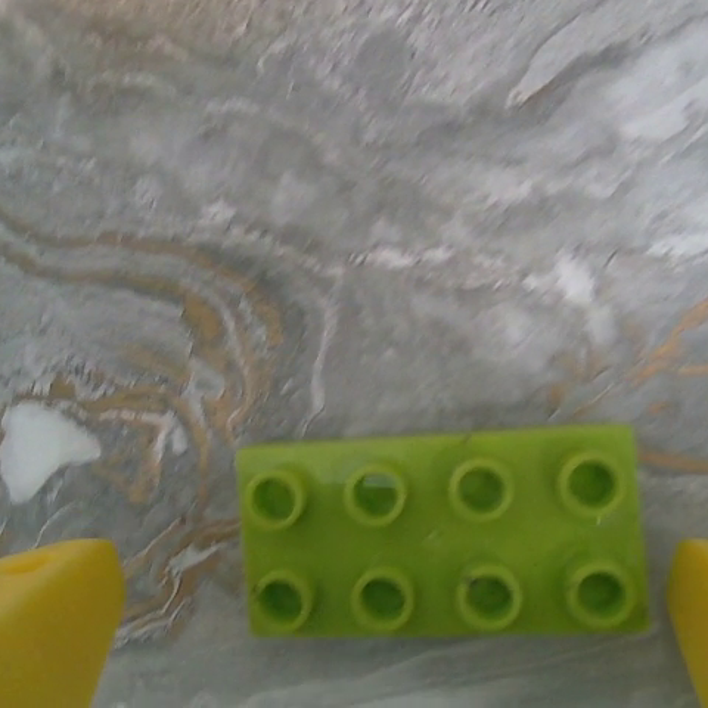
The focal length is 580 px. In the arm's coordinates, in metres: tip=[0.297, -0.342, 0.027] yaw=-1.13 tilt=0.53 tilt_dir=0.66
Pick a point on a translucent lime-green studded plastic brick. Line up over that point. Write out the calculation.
Translucent lime-green studded plastic brick: pixel (503, 531)
Spot straight below the gripper: (393, 572)
Error right in the picture ≈ 0.018 m
Error up in the picture ≈ 0.007 m
Picture right, in the arm's axes = (cos(yaw), sin(yaw)) = (cos(-1.13), sin(-1.13)) = (0.427, -0.904)
Picture up, in the arm's axes = (-sin(yaw), cos(yaw)) = (0.904, 0.427)
Move = error right × picture right + error up × picture up = 0.018 × (0.427, -0.904) + 0.007 × (0.904, 0.427) = (0.014, -0.013) m
New position = tip + move = (0.297, -0.342) + (0.014, -0.013) = (0.311, -0.355) m
Length of the move = √(0.014² + (-0.013)²) = 0.019 m
Lined up to begin with (within 0.02 m)? 0.019 < 0.02, so yes
